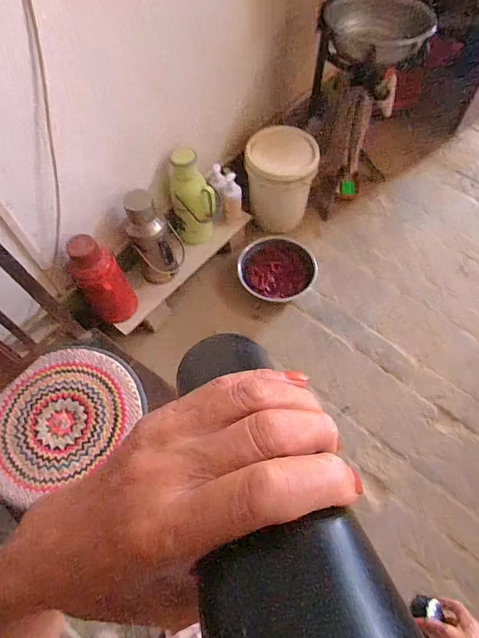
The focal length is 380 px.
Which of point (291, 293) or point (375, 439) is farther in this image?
point (291, 293)

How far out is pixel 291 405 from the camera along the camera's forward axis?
0.161 metres

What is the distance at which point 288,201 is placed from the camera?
1.628 metres

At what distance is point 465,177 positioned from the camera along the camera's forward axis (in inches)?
76.13

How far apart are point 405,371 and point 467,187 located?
107.9 cm

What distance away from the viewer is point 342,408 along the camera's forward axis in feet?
4.847

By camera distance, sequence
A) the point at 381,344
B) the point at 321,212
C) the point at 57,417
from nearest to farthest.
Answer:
the point at 57,417 → the point at 381,344 → the point at 321,212

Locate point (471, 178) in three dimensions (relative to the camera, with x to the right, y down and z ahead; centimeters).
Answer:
(120.2, -72.9, 193.6)

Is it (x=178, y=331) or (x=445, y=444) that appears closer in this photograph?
(x=445, y=444)

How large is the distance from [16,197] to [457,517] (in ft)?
5.597

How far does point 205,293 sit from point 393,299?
0.817 meters

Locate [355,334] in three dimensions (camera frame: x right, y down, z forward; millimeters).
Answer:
(504, 67, 1622)

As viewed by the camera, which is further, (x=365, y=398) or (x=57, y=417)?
(x=365, y=398)

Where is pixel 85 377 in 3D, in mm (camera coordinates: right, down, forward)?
(-391, 150, 960)

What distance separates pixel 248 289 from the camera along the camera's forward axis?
5.411ft

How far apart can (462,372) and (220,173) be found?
1.297 meters

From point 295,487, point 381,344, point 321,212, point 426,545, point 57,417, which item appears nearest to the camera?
point 295,487

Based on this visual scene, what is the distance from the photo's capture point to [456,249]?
187.9 centimetres

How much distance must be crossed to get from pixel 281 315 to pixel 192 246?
1.567 feet

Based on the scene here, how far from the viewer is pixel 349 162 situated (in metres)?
1.649

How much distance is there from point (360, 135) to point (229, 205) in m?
0.620

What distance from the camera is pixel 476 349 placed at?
152.7 cm

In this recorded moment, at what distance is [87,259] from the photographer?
1265mm
